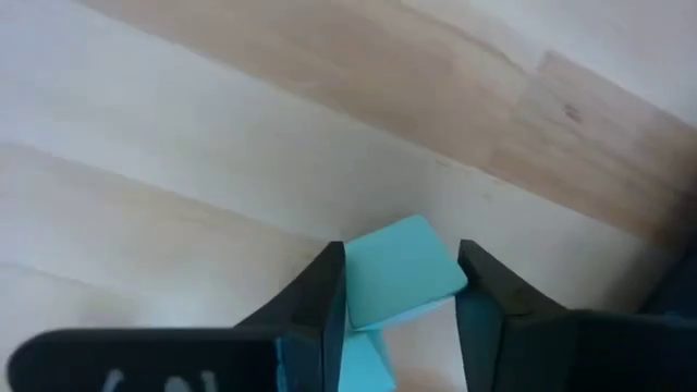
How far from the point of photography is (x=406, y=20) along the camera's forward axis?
0.102 m

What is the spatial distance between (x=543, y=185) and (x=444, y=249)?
0.056 meters

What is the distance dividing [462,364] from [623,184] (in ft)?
0.337

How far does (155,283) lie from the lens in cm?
12.4

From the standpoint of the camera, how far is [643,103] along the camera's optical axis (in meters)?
0.120

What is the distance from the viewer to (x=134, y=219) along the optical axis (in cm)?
11.4

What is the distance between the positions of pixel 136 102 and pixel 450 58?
3.69 inches

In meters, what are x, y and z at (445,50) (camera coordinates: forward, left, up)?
(0.106, -0.028, 0.045)

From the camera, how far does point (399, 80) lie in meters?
0.108

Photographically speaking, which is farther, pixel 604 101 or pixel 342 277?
pixel 604 101

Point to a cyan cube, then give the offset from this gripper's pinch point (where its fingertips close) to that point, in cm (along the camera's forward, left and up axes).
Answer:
(402, 271), offset (-1.2, -0.3, -0.1)

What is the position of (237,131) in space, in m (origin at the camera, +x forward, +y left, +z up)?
(0.108, 0.035, 0.021)

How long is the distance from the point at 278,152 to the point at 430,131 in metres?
0.049

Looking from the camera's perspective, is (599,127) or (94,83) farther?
(599,127)

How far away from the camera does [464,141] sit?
0.117 m

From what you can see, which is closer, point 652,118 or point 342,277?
point 342,277

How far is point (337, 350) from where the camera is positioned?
8.4 cm

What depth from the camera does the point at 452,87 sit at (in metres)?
0.111
